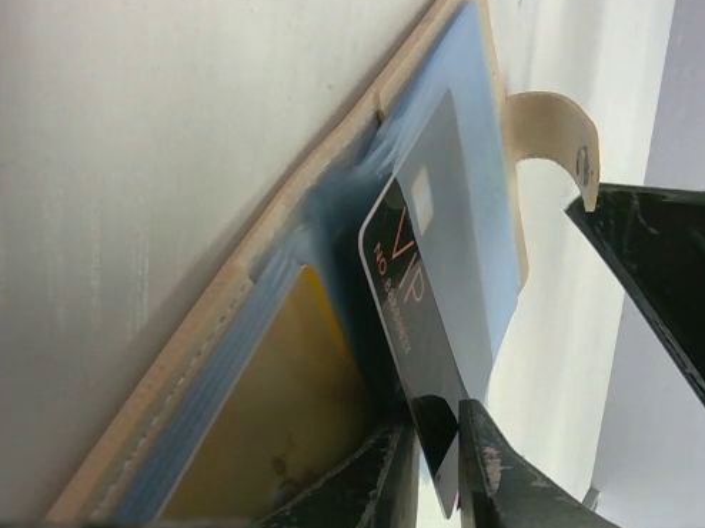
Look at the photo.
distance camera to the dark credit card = 11.4 cm
